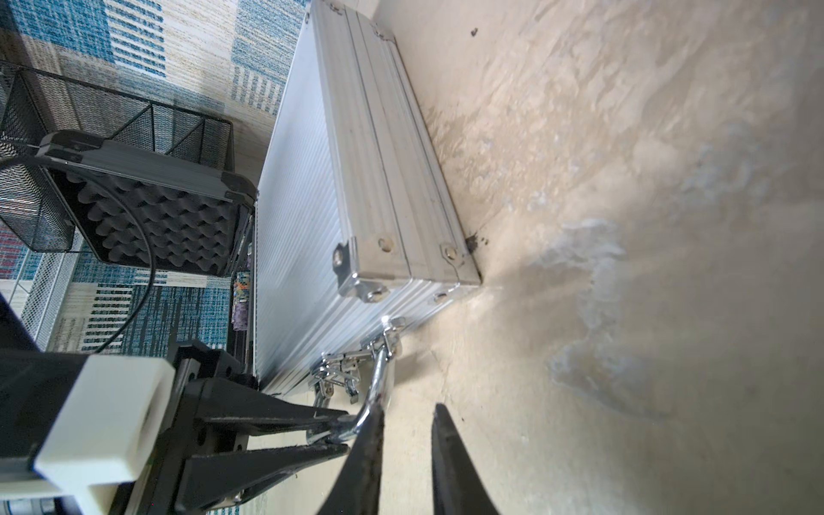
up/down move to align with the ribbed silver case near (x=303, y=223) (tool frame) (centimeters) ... up 2.2
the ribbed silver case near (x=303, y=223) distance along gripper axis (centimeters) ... 11.2
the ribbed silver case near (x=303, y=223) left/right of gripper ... left
